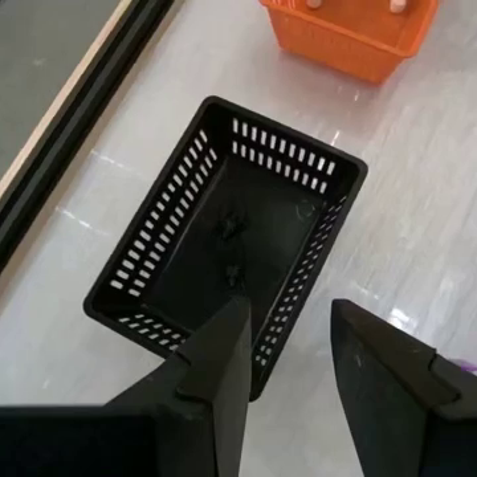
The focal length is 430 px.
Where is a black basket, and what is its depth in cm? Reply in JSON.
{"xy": [171, 219], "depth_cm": 29.0}
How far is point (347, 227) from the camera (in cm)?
30.7
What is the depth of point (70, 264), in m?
0.309
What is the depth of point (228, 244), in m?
0.302
